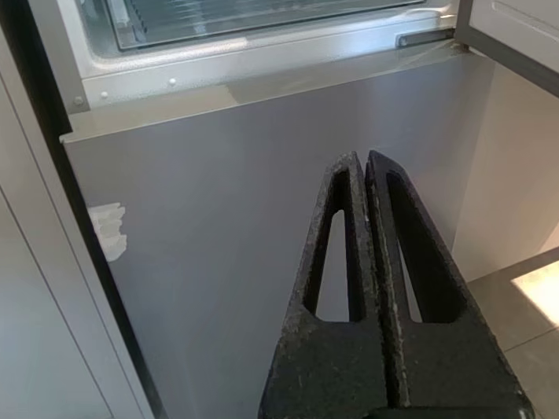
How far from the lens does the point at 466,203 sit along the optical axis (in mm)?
1015

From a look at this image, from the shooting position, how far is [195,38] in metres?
0.643

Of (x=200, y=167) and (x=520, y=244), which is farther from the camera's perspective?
(x=520, y=244)

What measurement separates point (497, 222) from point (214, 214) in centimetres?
70.0

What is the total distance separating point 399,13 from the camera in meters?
0.710

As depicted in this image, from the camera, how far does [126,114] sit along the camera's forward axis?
24.29 inches

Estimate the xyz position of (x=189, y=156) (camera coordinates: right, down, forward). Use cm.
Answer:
(-11.2, -6.8, 64.3)

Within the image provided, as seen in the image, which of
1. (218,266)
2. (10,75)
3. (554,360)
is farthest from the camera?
(554,360)

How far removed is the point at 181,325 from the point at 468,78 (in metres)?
0.585

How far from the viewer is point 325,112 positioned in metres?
0.675

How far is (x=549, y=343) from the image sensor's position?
47.59 inches

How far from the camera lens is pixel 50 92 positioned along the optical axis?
0.641 metres

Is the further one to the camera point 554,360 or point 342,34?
point 554,360

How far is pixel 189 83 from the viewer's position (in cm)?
65.5

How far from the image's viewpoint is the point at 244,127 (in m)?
0.644

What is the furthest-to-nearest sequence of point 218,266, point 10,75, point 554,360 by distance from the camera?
point 554,360, point 218,266, point 10,75

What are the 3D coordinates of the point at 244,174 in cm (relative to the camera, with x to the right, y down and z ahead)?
(-4.8, -4.9, 69.0)

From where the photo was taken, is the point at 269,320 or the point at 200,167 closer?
the point at 200,167

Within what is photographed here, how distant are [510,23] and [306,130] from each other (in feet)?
0.953

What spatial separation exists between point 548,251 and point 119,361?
111.5cm

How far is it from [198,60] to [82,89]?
141mm

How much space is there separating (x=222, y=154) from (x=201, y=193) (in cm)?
6.3

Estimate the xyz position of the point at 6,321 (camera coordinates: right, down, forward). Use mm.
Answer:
(-412, 169, 811)
